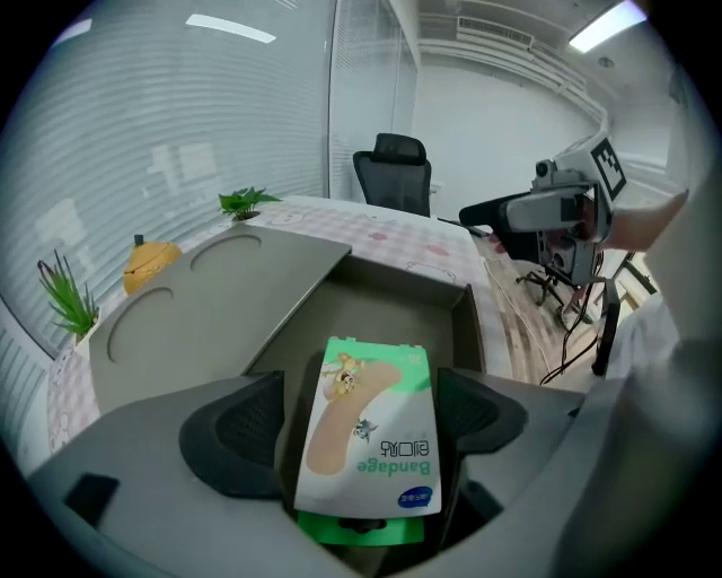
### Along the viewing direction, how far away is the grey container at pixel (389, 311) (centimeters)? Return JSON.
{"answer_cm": 16.8}

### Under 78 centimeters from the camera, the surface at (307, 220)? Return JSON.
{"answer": true}

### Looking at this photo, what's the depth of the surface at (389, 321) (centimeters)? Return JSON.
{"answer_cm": 15.9}

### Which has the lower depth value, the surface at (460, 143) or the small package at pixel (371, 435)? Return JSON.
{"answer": "small package at pixel (371, 435)"}

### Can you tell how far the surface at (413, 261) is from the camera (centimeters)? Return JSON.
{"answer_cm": 25.2}

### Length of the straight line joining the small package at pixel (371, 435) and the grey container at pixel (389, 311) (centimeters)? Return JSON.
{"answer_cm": 11.2}

